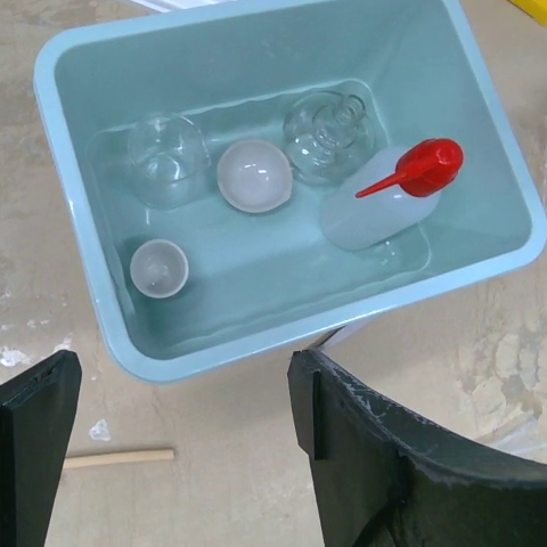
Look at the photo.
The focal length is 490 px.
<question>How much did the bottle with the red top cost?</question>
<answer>Can't tell from the photo</answer>
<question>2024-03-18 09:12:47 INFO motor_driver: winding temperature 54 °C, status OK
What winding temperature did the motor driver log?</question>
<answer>54 °C</answer>
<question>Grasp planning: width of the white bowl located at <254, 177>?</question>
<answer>7 cm.</answer>
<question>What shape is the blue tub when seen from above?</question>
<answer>A rectangle with rounded corners</answer>
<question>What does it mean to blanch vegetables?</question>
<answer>Boil them briefly, then cool them in ice water</answer>
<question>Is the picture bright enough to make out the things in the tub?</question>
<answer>Yes, the scene is well lit and the things in the tub are easy to see.</answer>
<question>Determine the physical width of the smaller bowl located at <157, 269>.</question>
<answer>4 cm.</answer>
